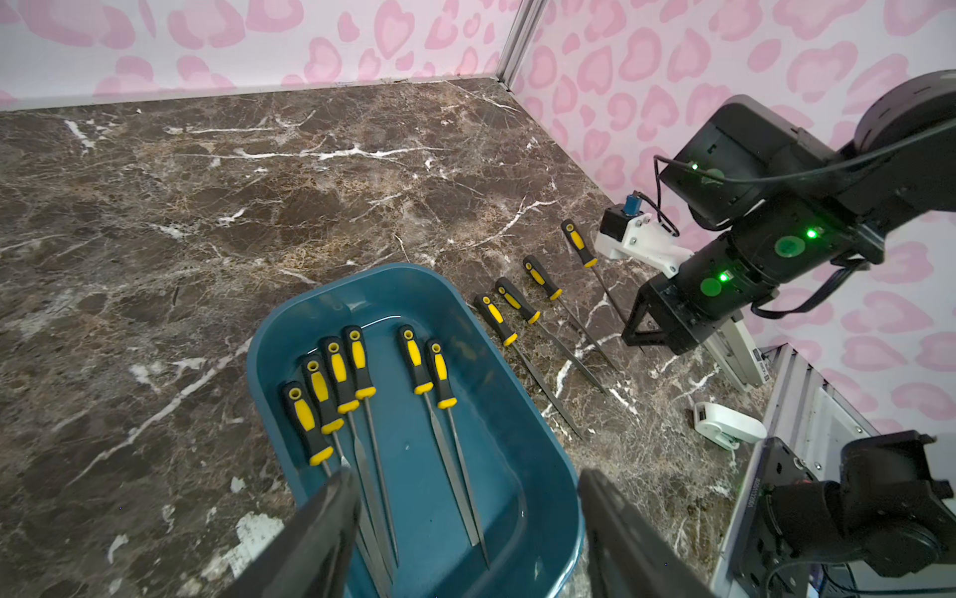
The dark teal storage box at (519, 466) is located 21.7 cm from the end effector's fingertips.
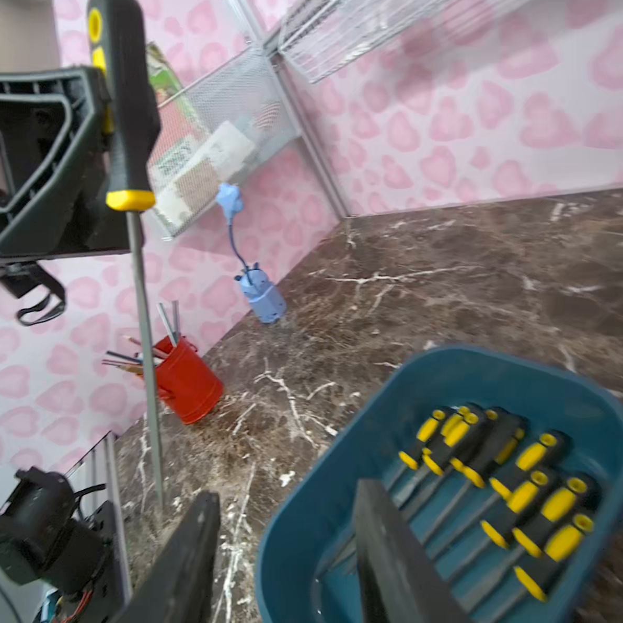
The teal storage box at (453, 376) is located 28.1 cm from the end effector's fingertips.
